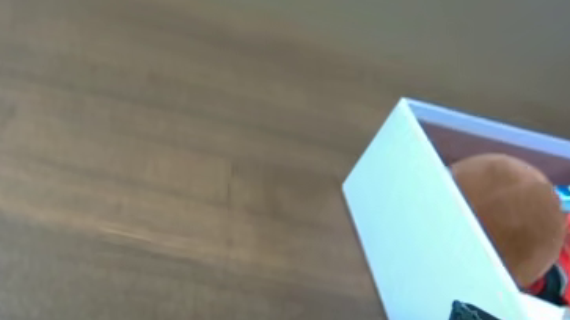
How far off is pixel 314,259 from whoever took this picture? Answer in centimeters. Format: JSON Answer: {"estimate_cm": 35.3}
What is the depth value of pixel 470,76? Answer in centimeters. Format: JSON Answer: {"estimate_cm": 71.6}
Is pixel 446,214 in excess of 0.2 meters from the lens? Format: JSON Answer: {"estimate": true}
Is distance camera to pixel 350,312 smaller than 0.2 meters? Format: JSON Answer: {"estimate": false}
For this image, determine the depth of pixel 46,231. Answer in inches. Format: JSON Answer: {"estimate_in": 10.9}
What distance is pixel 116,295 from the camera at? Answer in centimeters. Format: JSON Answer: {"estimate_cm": 26.8}
